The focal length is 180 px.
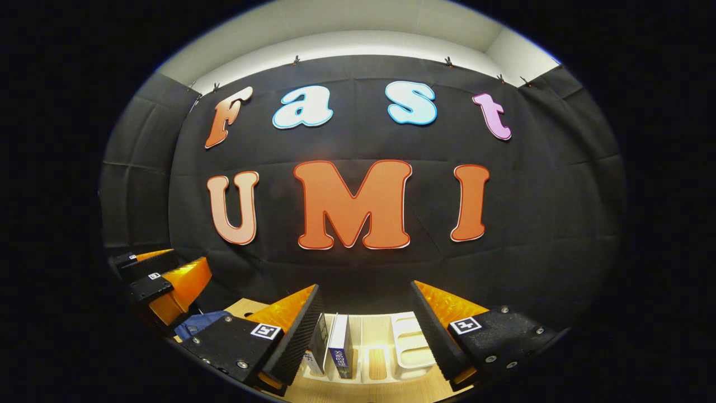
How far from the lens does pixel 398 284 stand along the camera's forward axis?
53.3 centimetres

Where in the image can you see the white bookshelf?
[411,347]

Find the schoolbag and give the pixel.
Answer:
[198,323]

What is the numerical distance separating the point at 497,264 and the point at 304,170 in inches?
31.49

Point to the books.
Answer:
[340,352]

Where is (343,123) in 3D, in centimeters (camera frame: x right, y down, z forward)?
(-4.8, -29.2, 50.7)

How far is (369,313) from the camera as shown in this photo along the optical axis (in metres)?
0.568

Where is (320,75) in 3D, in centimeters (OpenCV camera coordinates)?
(-15.7, -61.0, 53.5)

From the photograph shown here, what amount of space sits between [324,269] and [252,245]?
271mm

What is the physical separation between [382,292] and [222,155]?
823 mm

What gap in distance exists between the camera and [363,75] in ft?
1.718

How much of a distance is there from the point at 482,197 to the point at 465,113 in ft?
1.178

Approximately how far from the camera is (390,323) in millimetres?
377

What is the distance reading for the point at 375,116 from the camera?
1.659 ft

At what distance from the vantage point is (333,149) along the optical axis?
50.0 centimetres

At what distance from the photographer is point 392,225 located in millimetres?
494

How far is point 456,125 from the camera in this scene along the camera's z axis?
1.629ft
